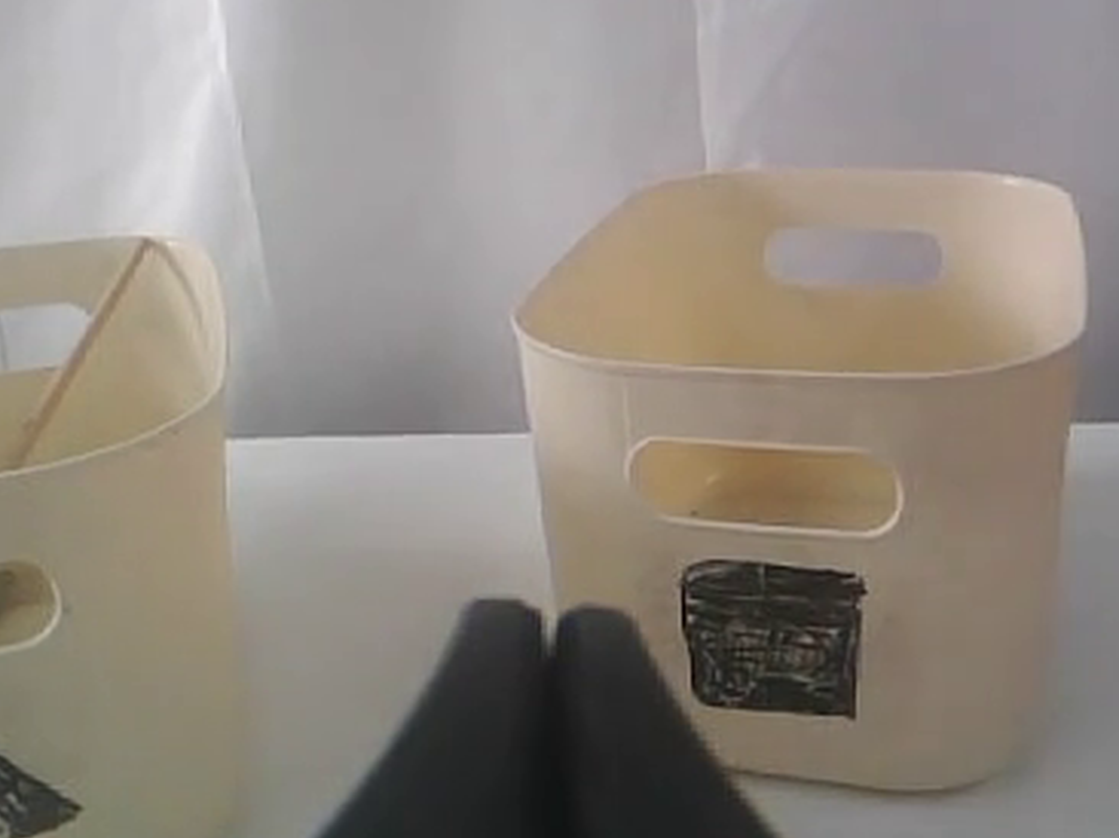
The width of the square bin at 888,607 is 159 millimetres.
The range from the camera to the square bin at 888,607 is 447 millimetres.
